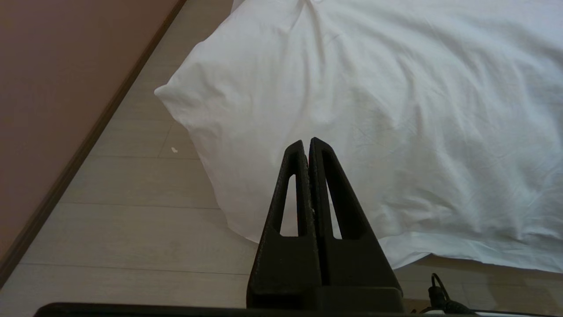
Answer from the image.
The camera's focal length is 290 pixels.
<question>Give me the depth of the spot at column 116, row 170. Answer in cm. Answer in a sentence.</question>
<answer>That's 101.7 centimetres.</answer>
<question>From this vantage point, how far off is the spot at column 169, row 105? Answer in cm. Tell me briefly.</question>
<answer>Roughly 51.4 centimetres from the viewpoint.</answer>
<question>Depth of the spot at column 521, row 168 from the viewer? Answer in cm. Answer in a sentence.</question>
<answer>It's about 42.7 centimetres away.</answer>
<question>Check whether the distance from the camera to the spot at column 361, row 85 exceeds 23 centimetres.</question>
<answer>yep</answer>
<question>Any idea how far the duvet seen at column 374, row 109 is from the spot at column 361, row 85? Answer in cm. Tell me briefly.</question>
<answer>~3.9 centimetres</answer>
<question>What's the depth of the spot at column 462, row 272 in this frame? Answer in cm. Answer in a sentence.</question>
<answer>It's about 76.7 centimetres away.</answer>
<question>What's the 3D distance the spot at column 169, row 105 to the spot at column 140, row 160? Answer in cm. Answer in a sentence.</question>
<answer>I'd say 62.6 centimetres.</answer>
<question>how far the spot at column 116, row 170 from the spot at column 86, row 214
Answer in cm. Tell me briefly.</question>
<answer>approx 17.6 centimetres</answer>
